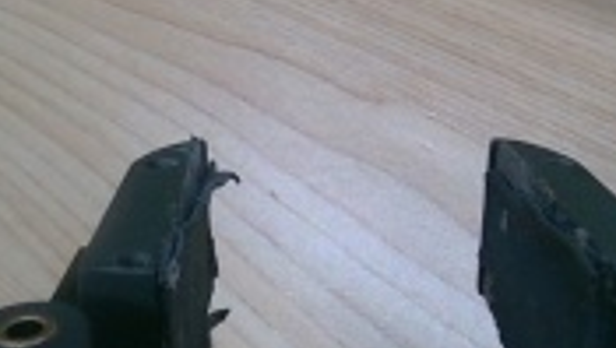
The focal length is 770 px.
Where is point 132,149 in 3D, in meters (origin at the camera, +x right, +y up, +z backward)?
(-0.046, 0.006, -0.198)

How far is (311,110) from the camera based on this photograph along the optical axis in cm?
18.9

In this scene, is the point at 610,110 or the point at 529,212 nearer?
the point at 529,212

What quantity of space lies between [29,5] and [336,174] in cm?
12.4

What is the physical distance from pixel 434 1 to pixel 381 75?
0.03 meters

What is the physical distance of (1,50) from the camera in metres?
0.23

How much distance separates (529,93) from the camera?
0.17m

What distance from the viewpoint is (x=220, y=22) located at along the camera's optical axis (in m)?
0.21

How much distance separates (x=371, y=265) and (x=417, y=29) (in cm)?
6.4

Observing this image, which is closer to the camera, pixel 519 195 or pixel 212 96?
pixel 519 195

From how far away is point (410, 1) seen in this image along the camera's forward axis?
0.20 m

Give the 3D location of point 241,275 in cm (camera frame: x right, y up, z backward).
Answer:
(-1.5, -2.3, -17.1)

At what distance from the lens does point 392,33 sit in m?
0.19

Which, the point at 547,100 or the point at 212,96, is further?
the point at 212,96

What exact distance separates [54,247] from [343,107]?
7.9 centimetres

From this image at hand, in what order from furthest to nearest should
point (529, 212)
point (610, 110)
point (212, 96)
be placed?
1. point (212, 96)
2. point (610, 110)
3. point (529, 212)

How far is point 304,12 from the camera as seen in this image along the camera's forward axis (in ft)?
0.68

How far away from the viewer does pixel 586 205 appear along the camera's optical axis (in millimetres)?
83

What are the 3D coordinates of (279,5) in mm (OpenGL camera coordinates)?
(-8, 47, -210)

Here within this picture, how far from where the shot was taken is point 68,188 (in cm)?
19.7

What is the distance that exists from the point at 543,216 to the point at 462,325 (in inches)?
2.88

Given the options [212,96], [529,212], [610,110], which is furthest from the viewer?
[212,96]
